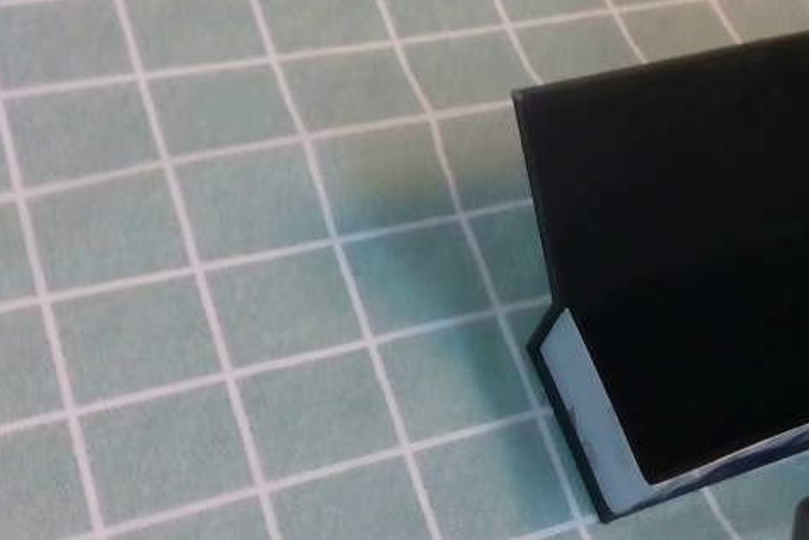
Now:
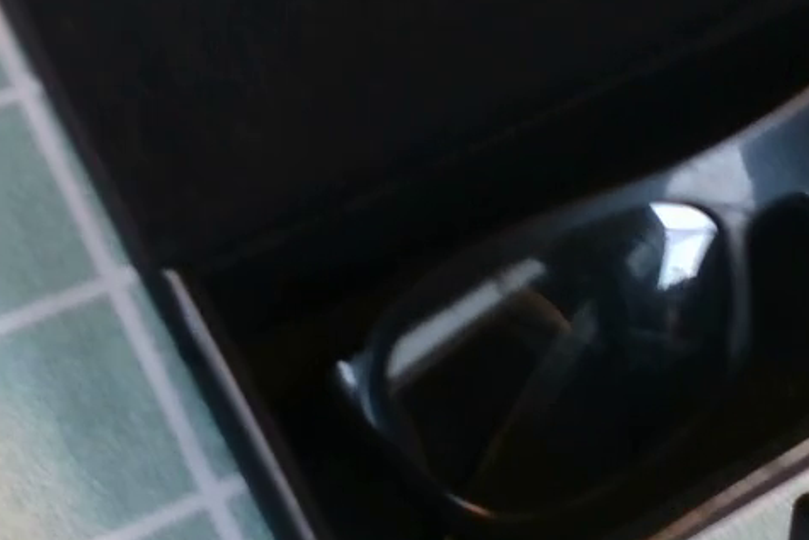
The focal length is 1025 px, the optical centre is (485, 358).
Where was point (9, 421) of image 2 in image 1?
[452, 364]
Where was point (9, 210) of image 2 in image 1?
[453, 270]
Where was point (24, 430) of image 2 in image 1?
[458, 369]
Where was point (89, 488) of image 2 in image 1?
[485, 399]
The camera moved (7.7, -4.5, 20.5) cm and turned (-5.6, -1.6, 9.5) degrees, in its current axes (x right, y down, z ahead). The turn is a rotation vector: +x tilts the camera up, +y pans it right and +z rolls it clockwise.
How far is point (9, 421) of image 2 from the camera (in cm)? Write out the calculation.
In image 1: (452, 364)
Lens distortion: small
Without the rotation = (452, 364) rotated by (5.6, 1.6, -9.5) degrees = (474, 267)
Shift in x = 474 - 9 = 465 px
Pixels from centre = 474 - 485 = -11 px
Depth = (focal length * move right - pixels from centre * move ahead) / shift = (1025 * 7.7 - (-11) * 20.5) / 465 = (7892.5 - (-225.5)) / 465 = 8118 / 465 = 17.5 cm
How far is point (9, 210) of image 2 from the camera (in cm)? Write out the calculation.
In image 1: (453, 270)
Lens distortion: small
Without the rotation = (453, 270) rotated by (5.6, 1.6, -9.5) degrees = (459, 173)
Shift in x = 459 - 9 = 450 px
Pixels from centre = 459 - 485 = -26 px
Depth = (focal length * move right - pixels from centre * move ahead) / shift = (1025 * 7.7 - (-26) * 20.5) / 450 = (7892.5 - (-533)) / 450 = 8425.5 / 450 = 18.7 cm
